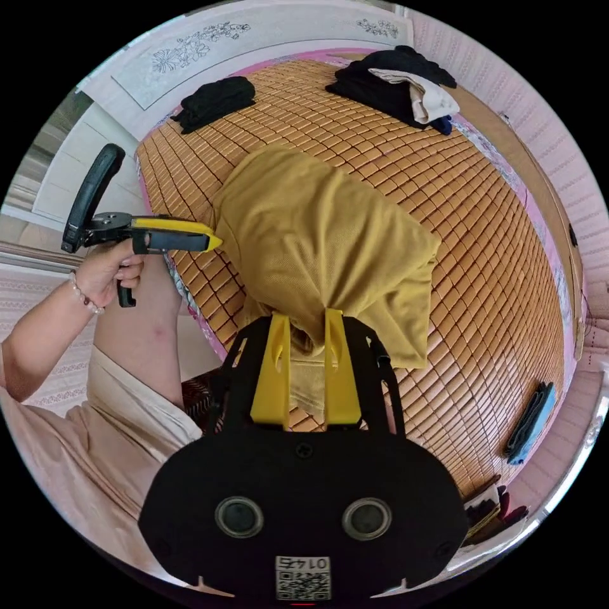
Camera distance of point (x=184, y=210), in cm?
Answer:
26.1 centimeters
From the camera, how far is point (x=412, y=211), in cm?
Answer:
23.4 centimeters
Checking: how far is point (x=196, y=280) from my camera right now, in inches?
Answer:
9.9 inches
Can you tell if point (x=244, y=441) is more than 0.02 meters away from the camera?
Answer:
Yes
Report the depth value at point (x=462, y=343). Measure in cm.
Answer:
22.1 centimeters
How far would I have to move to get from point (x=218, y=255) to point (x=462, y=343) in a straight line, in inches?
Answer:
16.4 inches
